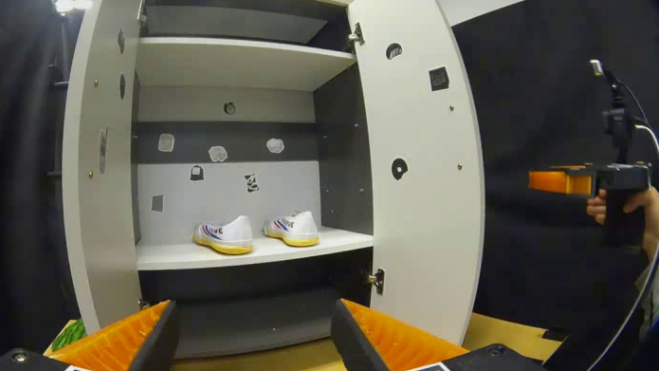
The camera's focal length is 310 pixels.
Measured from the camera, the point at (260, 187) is 30.6in away.
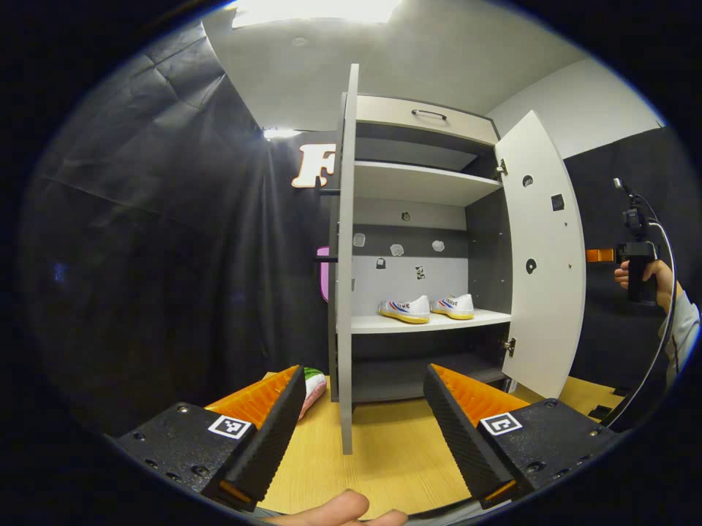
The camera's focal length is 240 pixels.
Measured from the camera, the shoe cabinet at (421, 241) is 31.5in away.
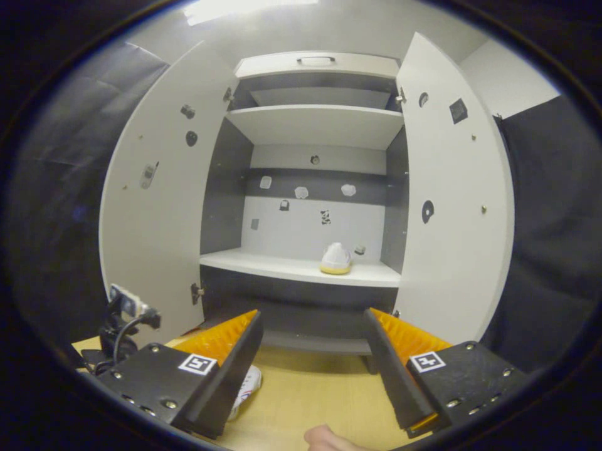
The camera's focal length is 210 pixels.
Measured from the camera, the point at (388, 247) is 22.0in away.
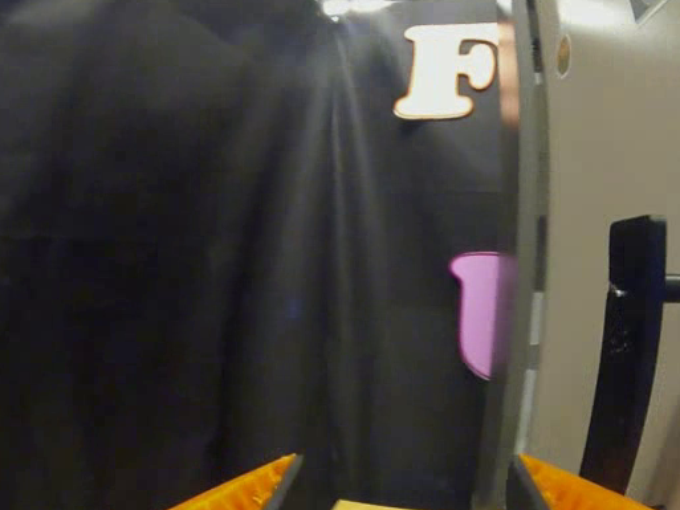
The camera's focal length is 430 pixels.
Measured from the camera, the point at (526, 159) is 10.9in away.
